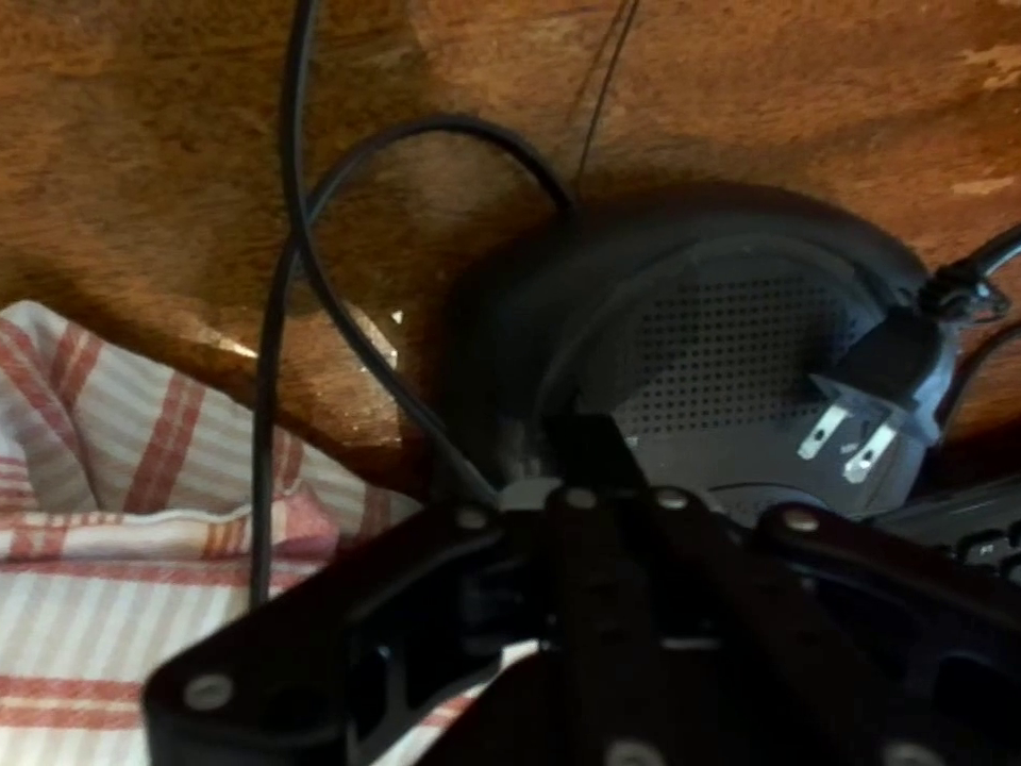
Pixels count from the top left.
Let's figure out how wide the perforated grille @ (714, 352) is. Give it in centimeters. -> about 3.5 cm
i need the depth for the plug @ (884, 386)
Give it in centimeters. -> about 16.7 cm
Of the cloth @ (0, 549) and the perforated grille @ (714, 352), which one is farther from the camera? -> the perforated grille
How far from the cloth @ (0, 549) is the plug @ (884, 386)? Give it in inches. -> about 7.1 in
